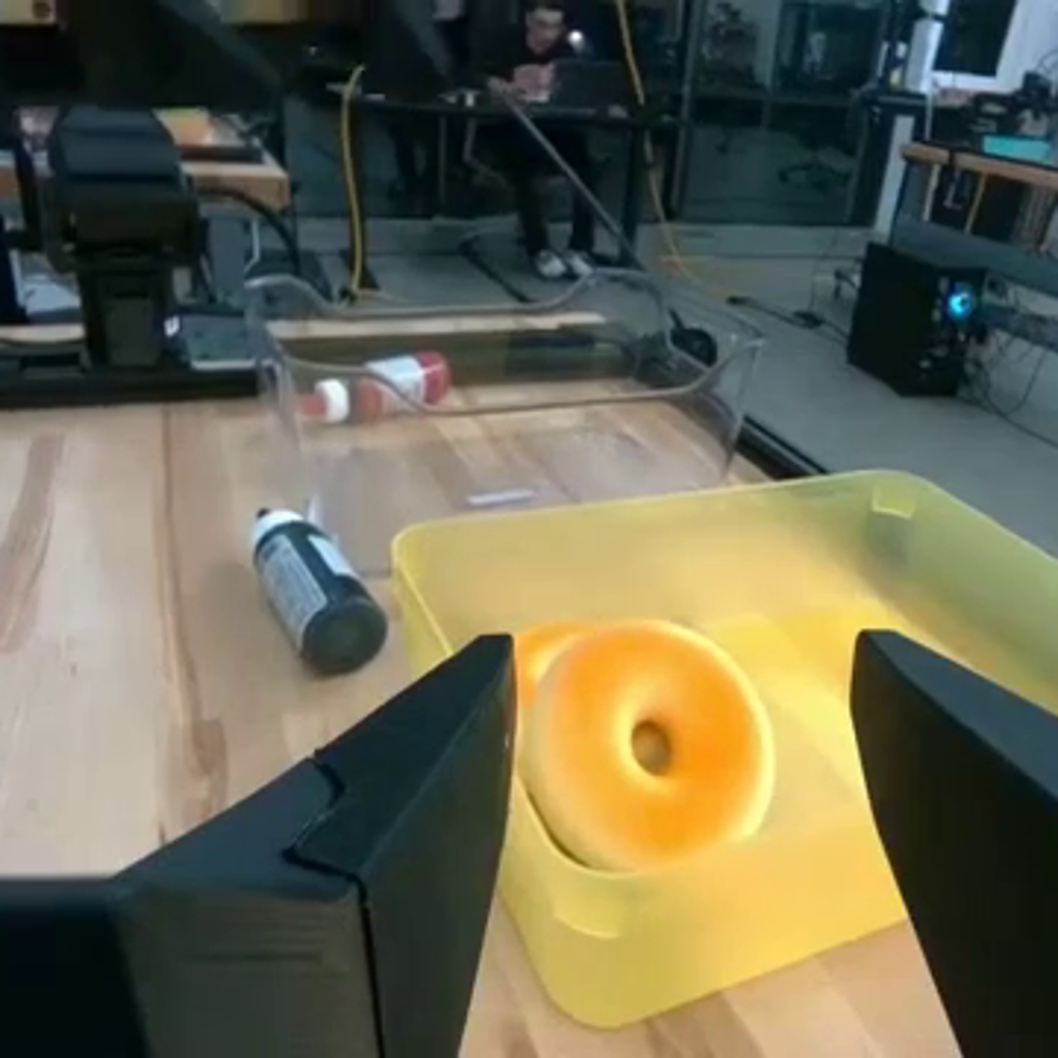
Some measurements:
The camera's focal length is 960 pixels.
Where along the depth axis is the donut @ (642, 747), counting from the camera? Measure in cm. Approx. 30.2 centimeters
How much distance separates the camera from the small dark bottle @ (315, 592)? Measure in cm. Approx. 38.1 centimeters
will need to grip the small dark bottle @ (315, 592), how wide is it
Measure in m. Approx. 0.035 meters
